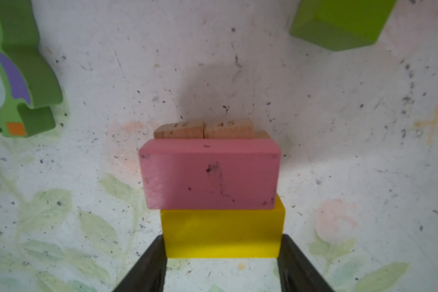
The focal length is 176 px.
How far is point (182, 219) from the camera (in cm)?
8.4
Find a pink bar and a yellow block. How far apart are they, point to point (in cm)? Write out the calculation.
Pink bar: pixel (210, 176), depth ≈ 7.7 cm
Yellow block: pixel (222, 236), depth ≈ 8.7 cm
Offset in the image plane ≈ 3.0 cm
Depth offset = 8.7 − 7.7 = 1.0 cm
Distance = √(offset in the image plane² + depth offset²) = √(3.0² + 1.0²) = 3.2 cm
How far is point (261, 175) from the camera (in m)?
0.076
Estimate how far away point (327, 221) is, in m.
0.141
